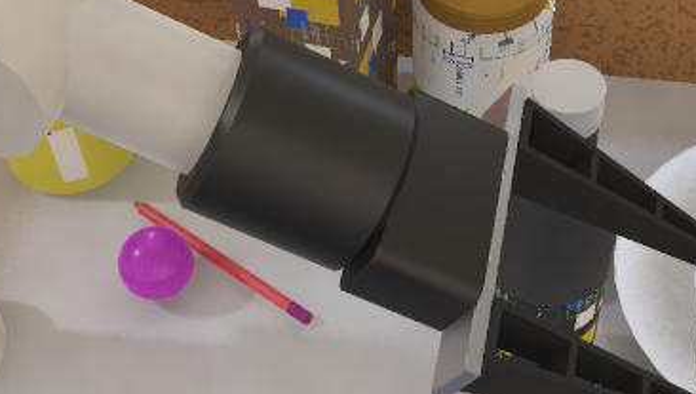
From the viewpoint of this photo, the point at <463, 160> is 41.5 cm away.
From the viewpoint of this photo, the point at <94, 56> is 37.0 cm away.
From the viewpoint of this photo, the ball at <154, 263> is 68.5 cm away.
